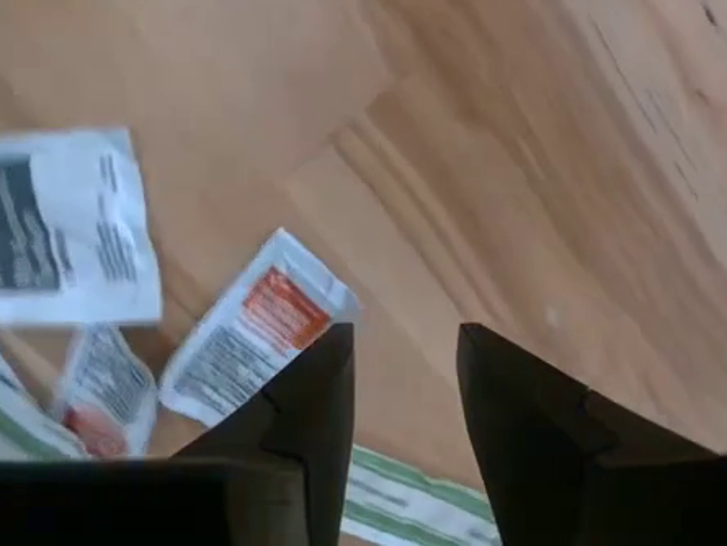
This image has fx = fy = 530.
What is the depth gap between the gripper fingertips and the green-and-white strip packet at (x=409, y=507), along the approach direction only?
1.1 in

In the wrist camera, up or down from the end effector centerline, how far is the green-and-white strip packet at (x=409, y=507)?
down: 2.9 in

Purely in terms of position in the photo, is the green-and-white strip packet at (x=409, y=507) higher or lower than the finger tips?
lower

